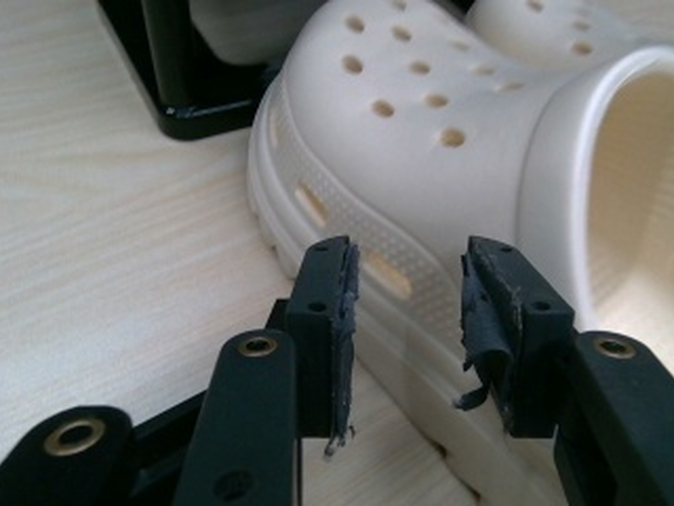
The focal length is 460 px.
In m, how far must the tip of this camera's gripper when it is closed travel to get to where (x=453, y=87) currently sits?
0.060

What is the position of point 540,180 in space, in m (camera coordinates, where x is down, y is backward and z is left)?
(-0.016, -0.099, -0.046)

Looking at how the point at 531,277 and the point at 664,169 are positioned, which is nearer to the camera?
the point at 531,277

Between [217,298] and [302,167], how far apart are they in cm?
5.7

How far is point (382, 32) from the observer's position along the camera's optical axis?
0.162 metres

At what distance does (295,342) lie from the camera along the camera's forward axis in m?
0.076

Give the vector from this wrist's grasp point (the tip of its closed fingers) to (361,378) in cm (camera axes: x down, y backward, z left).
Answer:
(3.5, -4.3, 1.0)

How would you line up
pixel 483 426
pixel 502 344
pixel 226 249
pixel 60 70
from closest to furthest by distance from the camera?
pixel 502 344
pixel 483 426
pixel 226 249
pixel 60 70

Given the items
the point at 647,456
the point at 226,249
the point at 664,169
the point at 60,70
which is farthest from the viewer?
the point at 60,70

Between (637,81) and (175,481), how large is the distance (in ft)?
0.427

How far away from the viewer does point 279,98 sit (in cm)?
16.0

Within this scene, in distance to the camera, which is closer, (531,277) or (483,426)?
(531,277)

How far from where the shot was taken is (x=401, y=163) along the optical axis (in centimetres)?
11.0

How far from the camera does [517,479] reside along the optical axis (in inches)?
3.89

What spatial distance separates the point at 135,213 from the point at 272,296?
0.211 feet

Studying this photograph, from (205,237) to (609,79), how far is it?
0.472 ft

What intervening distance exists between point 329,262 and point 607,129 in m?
0.099

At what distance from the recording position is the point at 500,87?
0.120m

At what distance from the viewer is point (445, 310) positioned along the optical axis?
0.103m

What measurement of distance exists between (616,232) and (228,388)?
0.139m

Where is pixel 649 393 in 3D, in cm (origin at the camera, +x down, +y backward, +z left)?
(1.9, -5.8, -4.2)

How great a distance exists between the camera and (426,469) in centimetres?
14.0

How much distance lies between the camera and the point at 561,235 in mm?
92

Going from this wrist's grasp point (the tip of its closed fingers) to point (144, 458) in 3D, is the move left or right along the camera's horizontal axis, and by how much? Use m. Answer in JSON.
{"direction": "left", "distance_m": 0.045}

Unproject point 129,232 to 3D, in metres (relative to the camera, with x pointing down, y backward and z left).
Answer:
(-0.008, -0.178, 0.078)

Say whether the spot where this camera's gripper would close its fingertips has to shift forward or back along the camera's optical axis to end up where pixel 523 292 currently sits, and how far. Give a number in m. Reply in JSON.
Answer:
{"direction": "back", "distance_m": 0.039}

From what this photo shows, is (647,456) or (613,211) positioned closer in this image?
(647,456)
